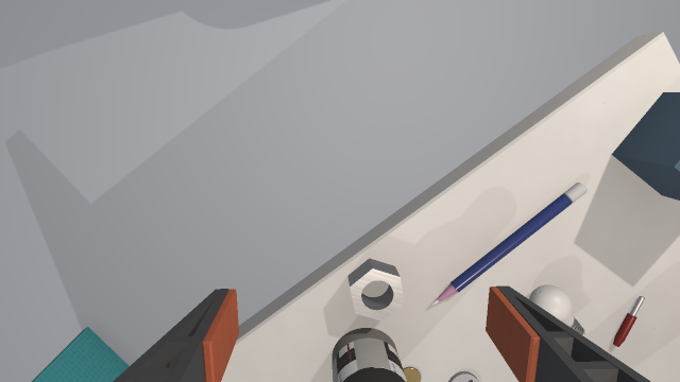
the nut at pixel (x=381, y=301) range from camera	12.7in
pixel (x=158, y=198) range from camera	38.9in
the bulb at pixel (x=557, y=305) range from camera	12.2in
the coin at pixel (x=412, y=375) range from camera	13.7in
